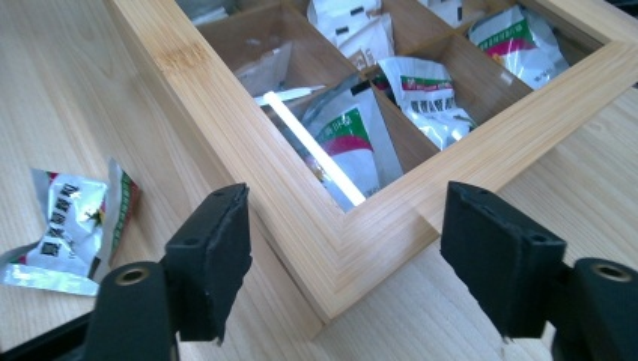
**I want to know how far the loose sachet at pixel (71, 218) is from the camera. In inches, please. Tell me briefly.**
It's about 6.8 in away.

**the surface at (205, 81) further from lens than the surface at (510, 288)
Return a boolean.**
true

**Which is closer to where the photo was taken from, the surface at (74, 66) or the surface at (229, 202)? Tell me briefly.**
The surface at (229, 202) is in front.

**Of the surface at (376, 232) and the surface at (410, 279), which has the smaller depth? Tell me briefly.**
The surface at (376, 232) is the nearer one.

